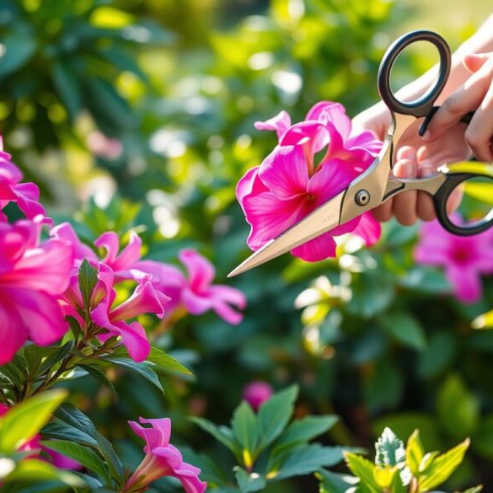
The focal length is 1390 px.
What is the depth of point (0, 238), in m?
0.75
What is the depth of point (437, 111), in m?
0.94
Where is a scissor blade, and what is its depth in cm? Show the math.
Location: (297, 234)
Endpoints: (229, 276), (345, 195)
Size in pixels = √((345 − 229)² + (276 − 195)²) = 141 px
Actual size ≈ 9.4 cm
Depth = focal length × actual size ÷ size in pixels = 1390 × 9.4 ÷ 141 = 92.7 cm
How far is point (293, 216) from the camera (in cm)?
91.8
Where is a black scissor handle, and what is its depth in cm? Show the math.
Location: (432, 93)
Endpoints: (402, 114), (427, 30)
Size in pixels = √((427 − 402)² + (114 − 30)²) = 88 px
Actual size ≈ 6.0 cm
Depth = focal length × actual size ÷ size in pixels = 1390 × 6.0 ÷ 88 = 94.8 cm
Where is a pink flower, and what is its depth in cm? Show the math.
Location: (308, 179)
Endpoints: (258, 248), (344, 109)
Size in pixels = √((344 − 258)² + (248 − 109)²) = 163 px
Actual size ≈ 10.6 cm
Depth = focal length × actual size ÷ size in pixels = 1390 × 10.6 ÷ 163 = 90.4 cm
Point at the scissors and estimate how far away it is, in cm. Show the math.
Location: (382, 165)
Endpoints: (229, 276), (449, 48)
Size in pixels = √((449 − 229)² + (276 − 48)²) = 317 px
Actual size ≈ 21.6 cm
Depth = focal length × actual size ÷ size in pixels = 1390 × 21.6 ÷ 317 = 94.7 cm
